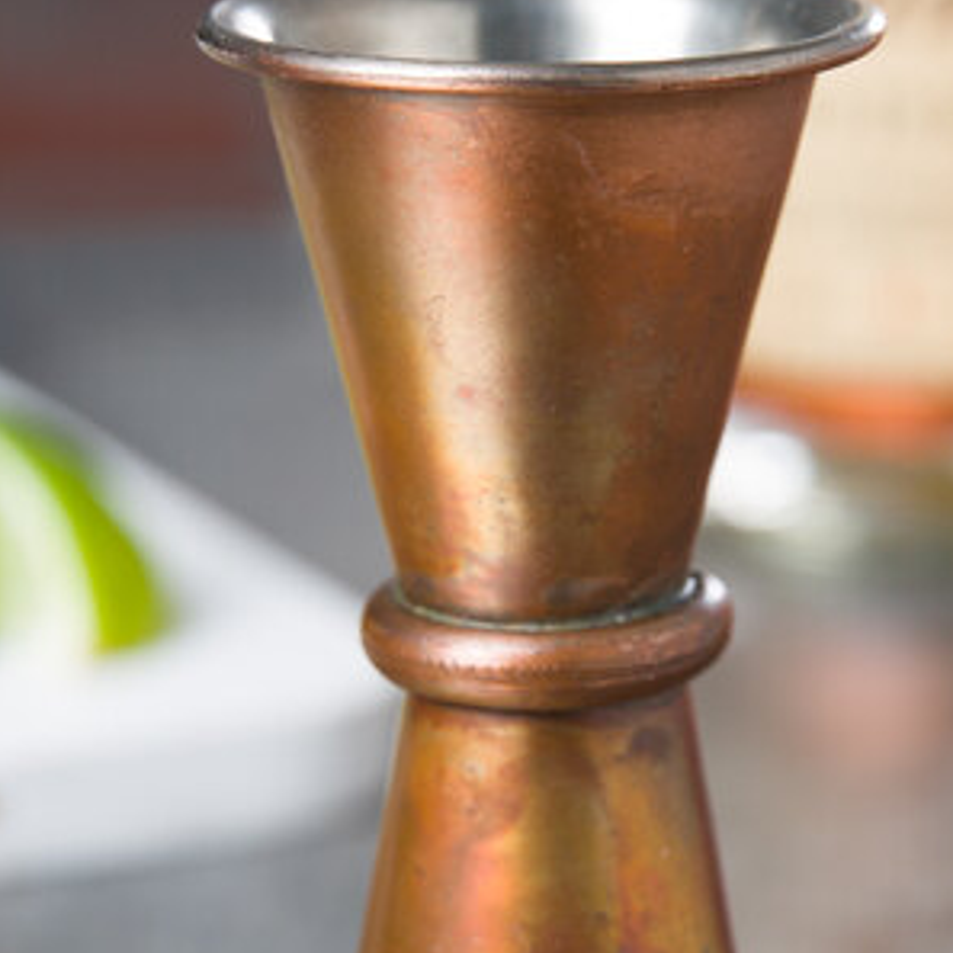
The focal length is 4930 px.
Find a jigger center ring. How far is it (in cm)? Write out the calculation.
Pixel: (547, 652)
Endpoints: (370, 659), (729, 636)
Apparent size = sqrt((729 - 370)^2 + (659 - 636)^2) = 360 px
True size: about 2.4 cm
Distance = focal length * true size / apparent size = 4930 * 2.4 / 360 = 32.9 cm
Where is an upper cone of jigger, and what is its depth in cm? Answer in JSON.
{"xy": [537, 245], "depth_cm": 31.2}
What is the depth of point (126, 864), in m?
0.462
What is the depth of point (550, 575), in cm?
32.4
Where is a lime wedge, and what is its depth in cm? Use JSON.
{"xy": [33, 537], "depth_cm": 49.3}
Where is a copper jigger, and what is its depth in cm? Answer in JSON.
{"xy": [550, 784], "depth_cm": 32.8}
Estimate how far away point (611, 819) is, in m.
0.330
